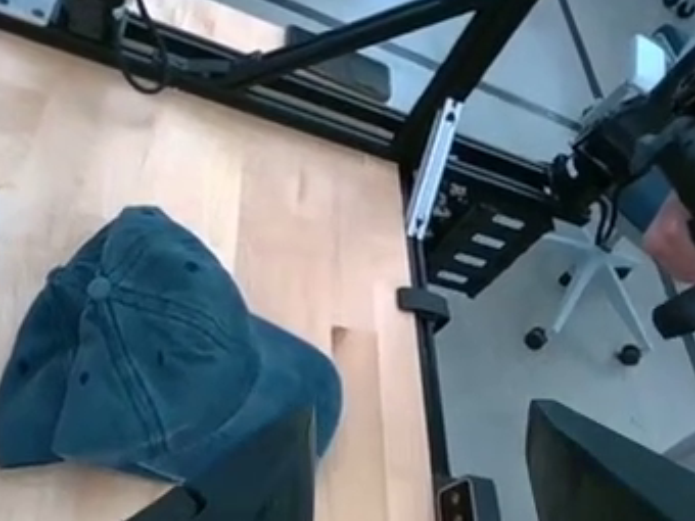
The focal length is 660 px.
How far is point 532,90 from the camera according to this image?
116.16 inches

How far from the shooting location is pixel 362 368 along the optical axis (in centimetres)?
59.3

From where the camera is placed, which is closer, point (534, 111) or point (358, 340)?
point (358, 340)

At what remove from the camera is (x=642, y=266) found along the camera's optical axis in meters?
2.517

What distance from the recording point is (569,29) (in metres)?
3.548

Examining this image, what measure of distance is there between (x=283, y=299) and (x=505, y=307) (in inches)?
60.96

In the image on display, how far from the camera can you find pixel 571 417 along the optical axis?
0.096m

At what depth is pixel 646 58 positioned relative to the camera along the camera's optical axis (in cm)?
170.6

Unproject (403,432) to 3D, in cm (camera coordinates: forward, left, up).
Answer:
(56.9, -4.9, -15.0)

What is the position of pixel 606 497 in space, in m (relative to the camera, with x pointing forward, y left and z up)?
(0.076, -0.031, -0.028)

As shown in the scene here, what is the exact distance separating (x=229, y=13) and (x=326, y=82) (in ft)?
0.484

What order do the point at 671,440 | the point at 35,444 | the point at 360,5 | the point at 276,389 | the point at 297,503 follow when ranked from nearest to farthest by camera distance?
the point at 297,503
the point at 35,444
the point at 276,389
the point at 671,440
the point at 360,5

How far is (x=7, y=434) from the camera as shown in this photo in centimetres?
41.7

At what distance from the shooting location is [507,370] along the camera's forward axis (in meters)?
1.889

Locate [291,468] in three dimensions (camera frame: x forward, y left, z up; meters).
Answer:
(0.081, 0.007, -0.026)

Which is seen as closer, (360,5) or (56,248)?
(56,248)

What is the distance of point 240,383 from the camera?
1.530 ft

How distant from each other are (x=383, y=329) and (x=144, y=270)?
25.0 centimetres

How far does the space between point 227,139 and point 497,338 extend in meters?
1.428

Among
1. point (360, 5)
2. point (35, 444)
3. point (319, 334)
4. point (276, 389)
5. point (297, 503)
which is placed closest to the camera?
point (297, 503)

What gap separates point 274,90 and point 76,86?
0.209 meters

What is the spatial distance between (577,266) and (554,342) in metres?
0.296

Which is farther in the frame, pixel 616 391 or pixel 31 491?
pixel 616 391
